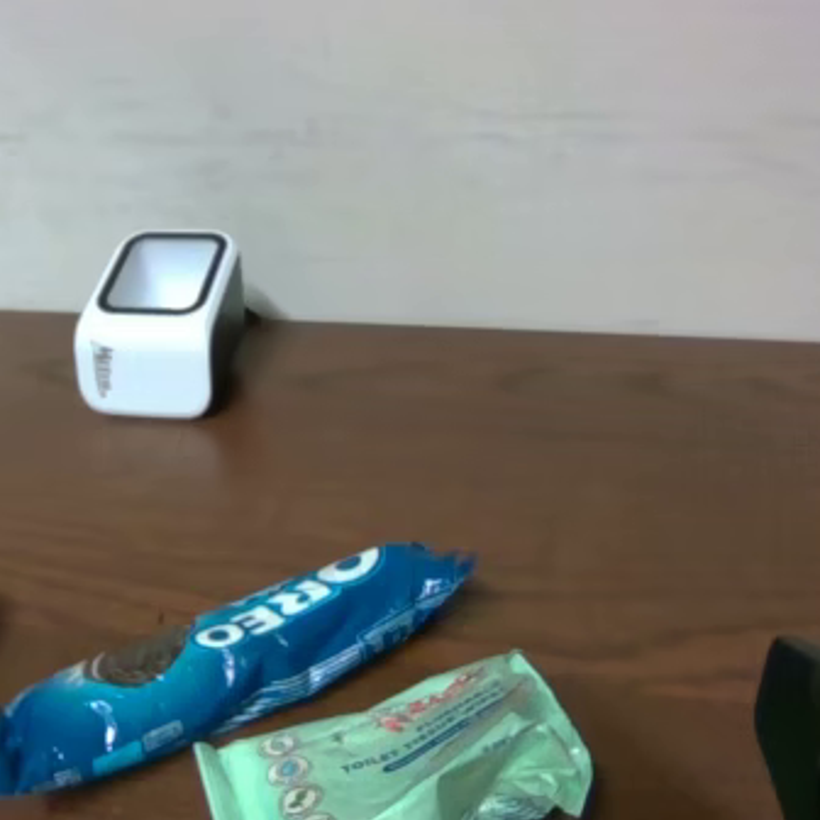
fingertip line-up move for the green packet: 0.011 metres to the right and 0.123 metres down
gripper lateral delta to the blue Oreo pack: 0.060 metres to the left
